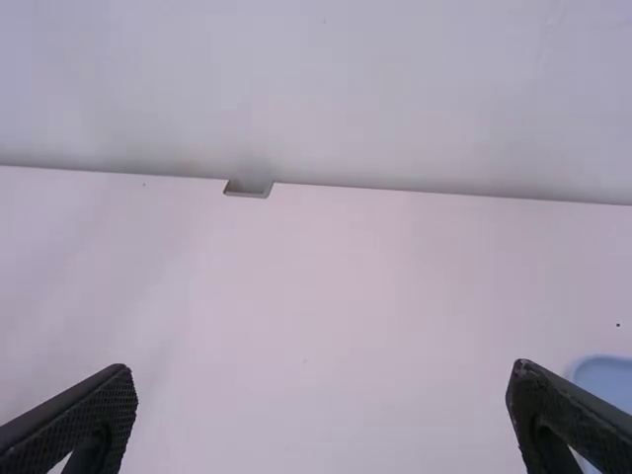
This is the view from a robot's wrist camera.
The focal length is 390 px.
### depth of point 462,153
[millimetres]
459 millimetres from the camera.

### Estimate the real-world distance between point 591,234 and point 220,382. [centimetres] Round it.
Best guess: 42 centimetres.

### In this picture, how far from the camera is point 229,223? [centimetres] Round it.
48 centimetres, roughly.

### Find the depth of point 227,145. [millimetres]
About 521 millimetres from the camera.

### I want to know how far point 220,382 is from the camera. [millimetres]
Point 220,382 sits about 353 millimetres away.

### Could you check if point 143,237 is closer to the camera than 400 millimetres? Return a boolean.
False

